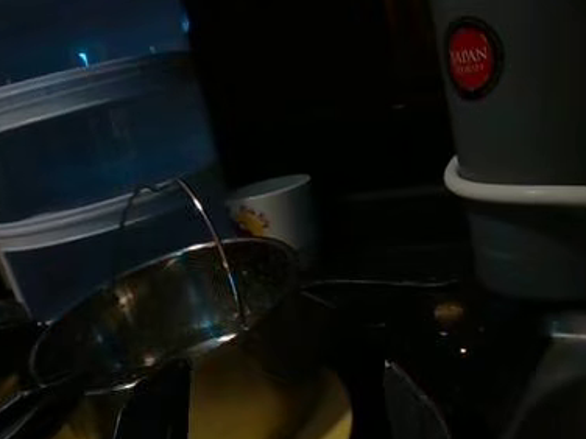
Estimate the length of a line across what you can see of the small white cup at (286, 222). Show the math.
Physical size ≈ 6.6 cm
Opposite edges: (244, 230), (315, 218)
Apparent size = √((315 - 244)² + (230 - 218)²) = 72 px
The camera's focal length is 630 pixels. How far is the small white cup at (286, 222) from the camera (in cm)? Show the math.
Distance from the camera = focal length × physical size / apparent size = 630 × 6.6 / 72 = 57.8 cm
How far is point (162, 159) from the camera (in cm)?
55.9
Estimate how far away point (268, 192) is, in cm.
59.3
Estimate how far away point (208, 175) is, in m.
0.571
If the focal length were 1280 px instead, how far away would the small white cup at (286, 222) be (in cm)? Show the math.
Distance from the camera = focal length × physical size / apparent size = 1280 × 6.6 / 72 = 117.3 cm
